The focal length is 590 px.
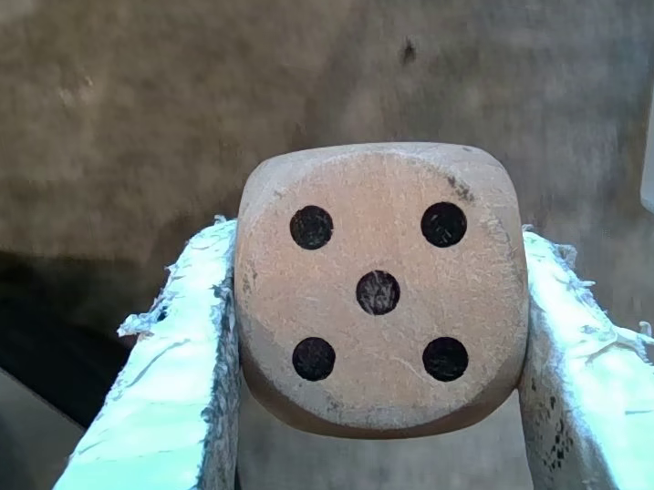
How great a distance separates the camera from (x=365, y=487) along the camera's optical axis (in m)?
0.671

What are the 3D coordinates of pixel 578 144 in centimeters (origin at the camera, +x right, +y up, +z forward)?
(23.1, 9.2, 54.6)

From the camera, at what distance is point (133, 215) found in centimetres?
56.8

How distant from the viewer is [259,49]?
534 millimetres

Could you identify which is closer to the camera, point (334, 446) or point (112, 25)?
point (112, 25)

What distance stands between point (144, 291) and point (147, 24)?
0.819 ft

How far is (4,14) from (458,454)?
640mm

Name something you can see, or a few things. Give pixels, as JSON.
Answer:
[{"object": "beige die", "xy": [379, 290]}]

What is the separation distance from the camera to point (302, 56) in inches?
21.04

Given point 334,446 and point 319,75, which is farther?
point 334,446

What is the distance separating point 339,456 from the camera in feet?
2.168

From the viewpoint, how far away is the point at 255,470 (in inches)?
25.89

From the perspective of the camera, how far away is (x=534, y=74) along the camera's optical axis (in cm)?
53.4

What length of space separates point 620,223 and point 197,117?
410mm

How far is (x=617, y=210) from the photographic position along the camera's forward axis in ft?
1.831

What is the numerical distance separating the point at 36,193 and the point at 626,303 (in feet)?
1.914

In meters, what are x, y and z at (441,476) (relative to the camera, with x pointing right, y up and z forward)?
(0.134, -0.272, 0.674)

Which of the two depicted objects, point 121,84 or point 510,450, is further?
point 510,450
